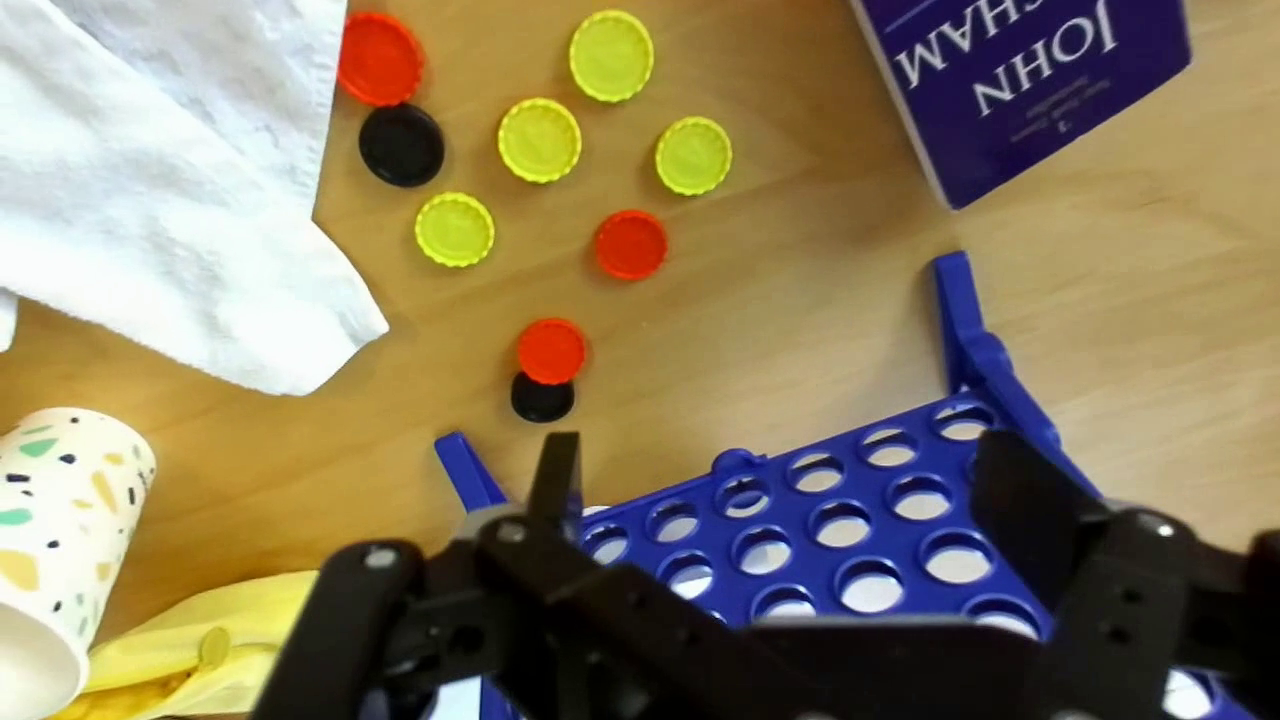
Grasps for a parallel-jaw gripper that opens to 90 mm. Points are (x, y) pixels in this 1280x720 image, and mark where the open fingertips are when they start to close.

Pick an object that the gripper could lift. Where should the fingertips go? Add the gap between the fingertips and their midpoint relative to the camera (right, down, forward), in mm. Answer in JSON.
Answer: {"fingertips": [[472, 136], [605, 133]], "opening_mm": 53, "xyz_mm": [-42, -92, 293]}

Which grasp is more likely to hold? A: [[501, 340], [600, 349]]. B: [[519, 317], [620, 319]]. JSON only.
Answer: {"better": "A", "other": "slips"}

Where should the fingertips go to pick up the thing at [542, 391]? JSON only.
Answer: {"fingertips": [[478, 353], [620, 357]]}

